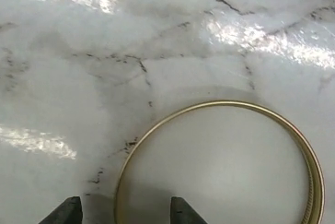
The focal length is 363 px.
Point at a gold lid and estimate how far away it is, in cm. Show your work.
Position in the image: (221, 191)
Endpoints: (114, 211), (320, 171)
Size in the image = √((320 - 114)² + (211 - 171)²) = 210 px
Real size ≈ 9.0 cm
Distance from the camera = focal length × real size / size in the image = 363 × 9.0 / 210 = 15.6 cm
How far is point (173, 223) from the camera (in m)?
0.139
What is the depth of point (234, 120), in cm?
14.9
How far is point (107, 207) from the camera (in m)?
0.160
